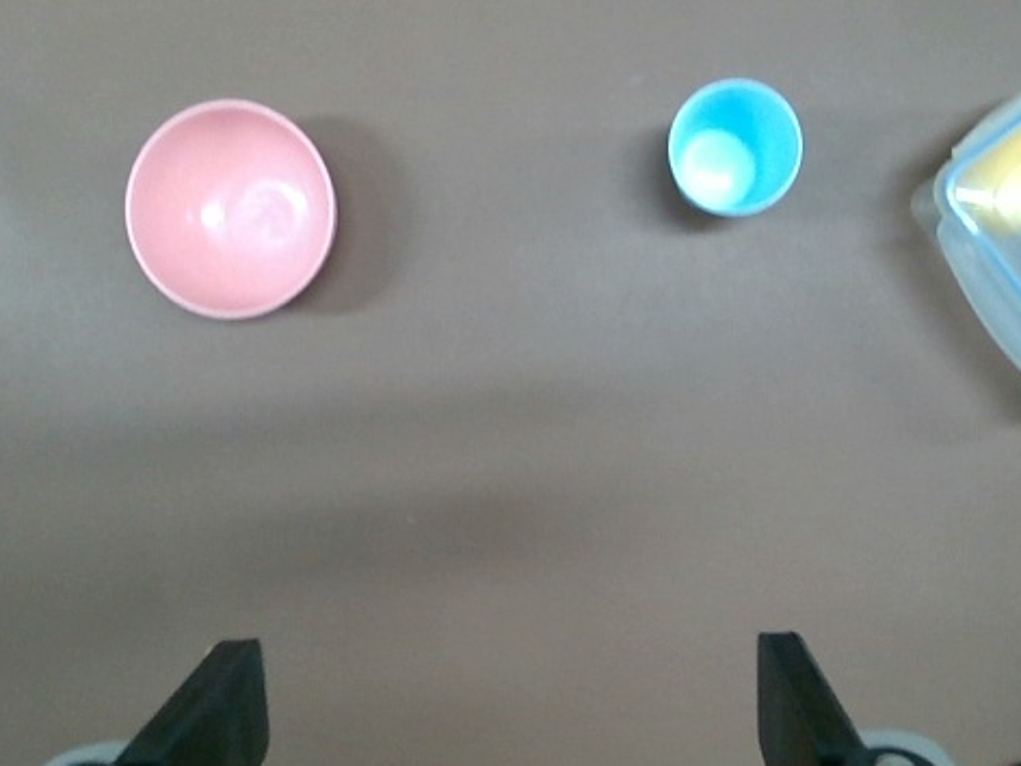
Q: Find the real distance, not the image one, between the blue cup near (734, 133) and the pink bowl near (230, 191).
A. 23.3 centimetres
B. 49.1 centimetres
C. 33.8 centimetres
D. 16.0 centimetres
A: C. 33.8 centimetres
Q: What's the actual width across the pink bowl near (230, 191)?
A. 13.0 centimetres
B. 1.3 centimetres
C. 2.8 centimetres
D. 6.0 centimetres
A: A. 13.0 centimetres
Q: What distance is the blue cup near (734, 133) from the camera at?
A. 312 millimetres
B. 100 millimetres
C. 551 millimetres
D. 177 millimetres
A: C. 551 millimetres
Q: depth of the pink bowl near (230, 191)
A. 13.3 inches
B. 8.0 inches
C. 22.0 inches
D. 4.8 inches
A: C. 22.0 inches
